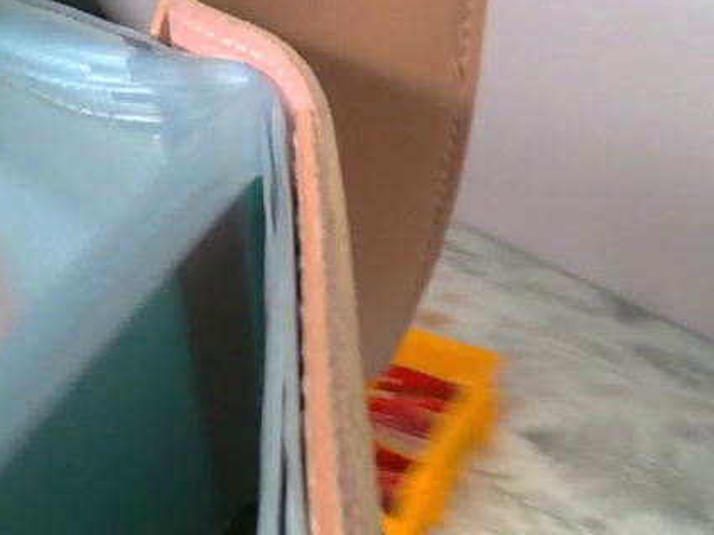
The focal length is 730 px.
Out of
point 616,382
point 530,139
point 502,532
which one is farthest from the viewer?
point 530,139

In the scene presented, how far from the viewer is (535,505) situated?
22.68 inches

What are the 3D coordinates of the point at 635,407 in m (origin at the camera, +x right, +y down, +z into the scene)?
(0.237, 0.121, 0.639)

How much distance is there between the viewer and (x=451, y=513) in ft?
1.907

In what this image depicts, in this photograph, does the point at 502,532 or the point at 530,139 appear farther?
the point at 530,139

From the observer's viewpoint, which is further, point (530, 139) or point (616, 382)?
point (530, 139)

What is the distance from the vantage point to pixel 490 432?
639 mm

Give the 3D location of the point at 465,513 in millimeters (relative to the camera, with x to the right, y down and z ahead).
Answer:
(85, 196, 580)

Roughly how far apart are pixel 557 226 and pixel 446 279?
13.3cm

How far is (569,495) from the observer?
579mm

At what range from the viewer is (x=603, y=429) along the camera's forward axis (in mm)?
624

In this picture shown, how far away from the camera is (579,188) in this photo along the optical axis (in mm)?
716

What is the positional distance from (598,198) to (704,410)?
0.210 meters

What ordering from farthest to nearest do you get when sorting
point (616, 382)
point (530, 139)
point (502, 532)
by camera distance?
point (530, 139)
point (616, 382)
point (502, 532)

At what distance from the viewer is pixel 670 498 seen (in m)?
0.564

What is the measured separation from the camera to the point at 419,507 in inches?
20.96

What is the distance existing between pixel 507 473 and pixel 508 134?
0.339m

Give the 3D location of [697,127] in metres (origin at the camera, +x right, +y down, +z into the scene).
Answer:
(0.263, -0.108, 0.585)

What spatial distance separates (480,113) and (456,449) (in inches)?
14.17

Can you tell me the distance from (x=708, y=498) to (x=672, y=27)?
1.157 feet

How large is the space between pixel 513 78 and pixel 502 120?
53 millimetres

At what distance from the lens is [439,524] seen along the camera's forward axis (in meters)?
0.575
